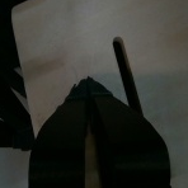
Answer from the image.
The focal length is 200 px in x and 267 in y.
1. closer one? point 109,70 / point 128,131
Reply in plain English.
Of point 128,131 and point 109,70, the one nearer the lens is point 128,131.
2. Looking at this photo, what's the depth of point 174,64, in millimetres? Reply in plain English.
The camera sees point 174,64 at a depth of 139 mm.
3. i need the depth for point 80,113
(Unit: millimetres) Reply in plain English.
The camera sees point 80,113 at a depth of 99 mm.
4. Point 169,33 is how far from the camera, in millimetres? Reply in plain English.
Along the camera's viewing axis, point 169,33 is 139 mm out.
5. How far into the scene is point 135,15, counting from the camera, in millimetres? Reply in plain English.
From the viewpoint of this photo, point 135,15 is 137 mm away.
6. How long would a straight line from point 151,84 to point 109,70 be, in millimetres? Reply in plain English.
The actual distance between point 151,84 and point 109,70 is close to 29 mm.
